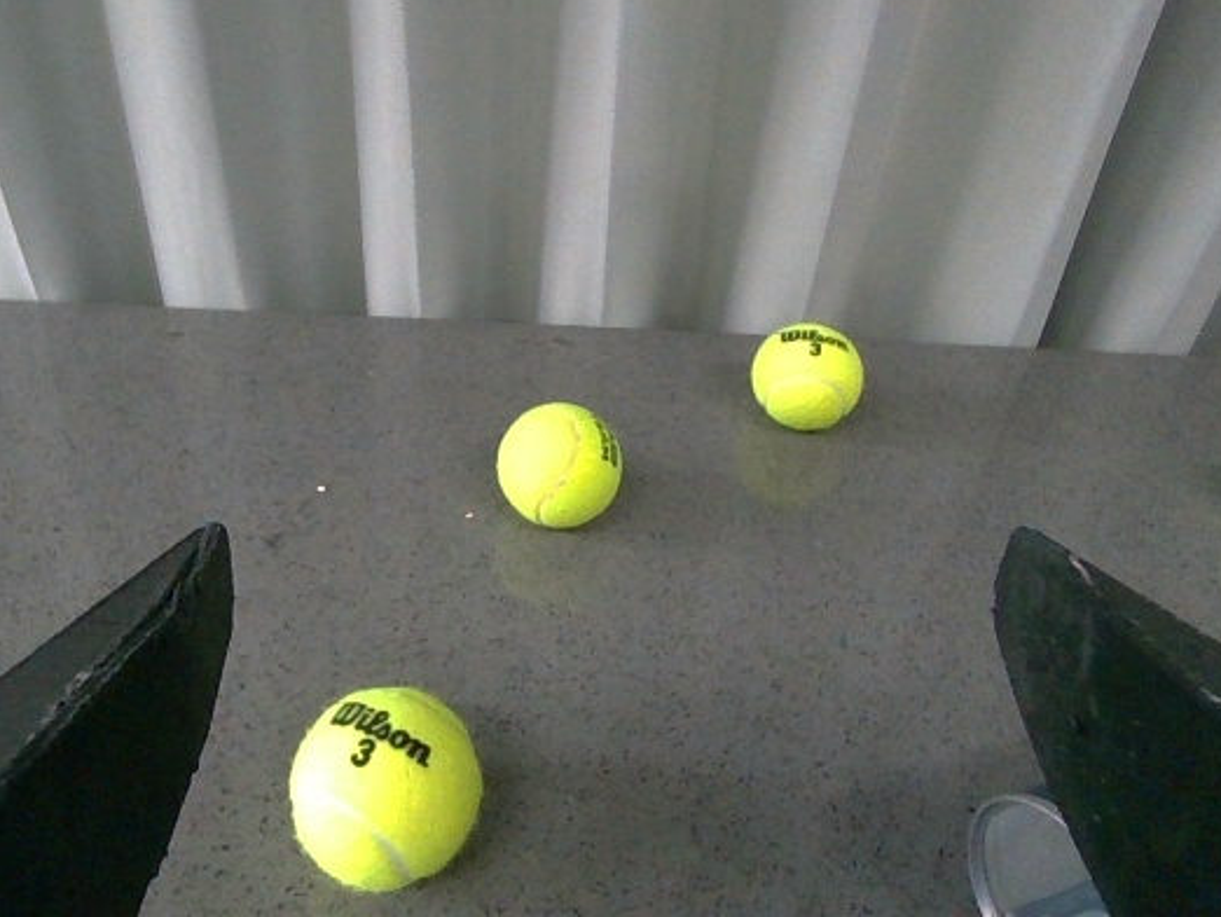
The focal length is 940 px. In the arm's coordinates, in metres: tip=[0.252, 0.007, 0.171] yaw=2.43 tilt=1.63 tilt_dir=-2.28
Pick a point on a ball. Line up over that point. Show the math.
Ball: at (384, 787)
Going straight down, the gripper lands: below the picture
Gap right in the picture: about -0.049 m
Gap up in the picture: about 0.136 m
Picture right, in the arm's axes = (cos(yaw), sin(yaw)) = (cos(2.43), sin(2.43)) = (-0.757, 0.653)
Picture up, in the arm's axes = (-sin(yaw), cos(yaw)) = (-0.653, -0.757)
Move = gap right * picture right + gap up * picture up = -0.049 * (-0.757, 0.653) + 0.136 * (-0.653, -0.757) = (-0.052, -0.135) m
Goal = tip + move = (0.252, 0.007) + (-0.052, -0.135) = (0.200, -0.128) m
Length of the move = sqrt((-0.052)^2 + (-0.135)^2) = 0.145 m
Already lined up (within 0.02 m)? 0.145 >= 0.02, so no
